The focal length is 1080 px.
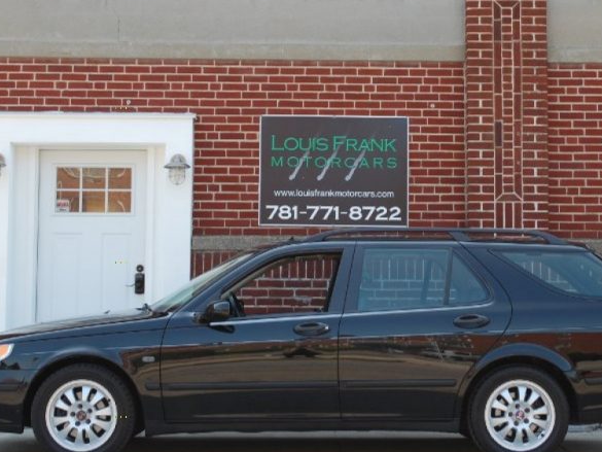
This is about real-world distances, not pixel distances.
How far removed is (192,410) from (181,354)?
40cm

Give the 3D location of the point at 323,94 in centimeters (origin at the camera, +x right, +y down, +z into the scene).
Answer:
(22, -130, 1068)

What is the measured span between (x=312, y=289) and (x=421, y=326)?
221 centimetres

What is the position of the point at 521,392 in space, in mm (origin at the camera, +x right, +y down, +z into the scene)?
(1572, 1190, 7729)

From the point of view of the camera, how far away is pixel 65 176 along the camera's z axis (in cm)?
1073

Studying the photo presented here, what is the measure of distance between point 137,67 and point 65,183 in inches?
53.0

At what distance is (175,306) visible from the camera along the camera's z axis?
25.9 feet

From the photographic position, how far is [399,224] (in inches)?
418

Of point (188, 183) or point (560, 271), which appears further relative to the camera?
point (188, 183)

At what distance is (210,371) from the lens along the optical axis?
25.1ft

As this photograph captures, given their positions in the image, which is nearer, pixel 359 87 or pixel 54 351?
pixel 54 351

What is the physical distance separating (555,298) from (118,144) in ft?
15.4

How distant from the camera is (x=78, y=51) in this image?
35.0ft

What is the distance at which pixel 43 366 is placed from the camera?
7659 millimetres

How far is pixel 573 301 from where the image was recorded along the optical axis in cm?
790

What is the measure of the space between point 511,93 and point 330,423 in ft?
14.1

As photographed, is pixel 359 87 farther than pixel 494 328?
Yes

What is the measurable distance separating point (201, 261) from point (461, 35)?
11.2 feet

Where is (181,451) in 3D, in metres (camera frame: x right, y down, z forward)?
(-0.93, 1.75, 8.48)

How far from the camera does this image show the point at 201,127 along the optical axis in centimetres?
1066

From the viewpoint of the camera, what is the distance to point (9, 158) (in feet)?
34.6
